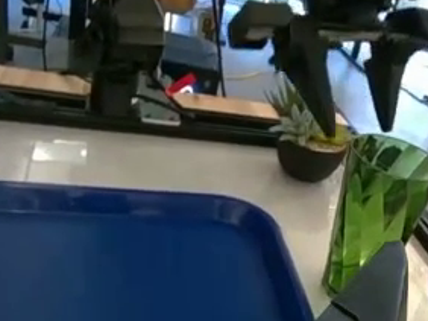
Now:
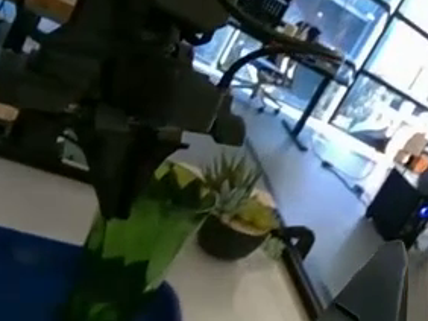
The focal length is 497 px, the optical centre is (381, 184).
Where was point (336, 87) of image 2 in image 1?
hidden
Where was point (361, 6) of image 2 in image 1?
out of view
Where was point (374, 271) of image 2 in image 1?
on the gripper
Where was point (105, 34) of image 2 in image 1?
moved
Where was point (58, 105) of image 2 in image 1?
moved
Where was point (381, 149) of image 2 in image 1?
out of view
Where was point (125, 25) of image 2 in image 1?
moved
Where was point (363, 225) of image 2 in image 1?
out of view
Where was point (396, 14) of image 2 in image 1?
out of view
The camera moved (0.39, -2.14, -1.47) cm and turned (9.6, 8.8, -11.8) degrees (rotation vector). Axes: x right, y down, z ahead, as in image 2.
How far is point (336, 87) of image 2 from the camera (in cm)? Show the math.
Match in image 1: hidden, so can't triangulate
Depth ≈ 489.8 cm
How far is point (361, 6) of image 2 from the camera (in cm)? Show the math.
Match in image 1: out of view, so can't triangulate
Depth ≈ 466.5 cm
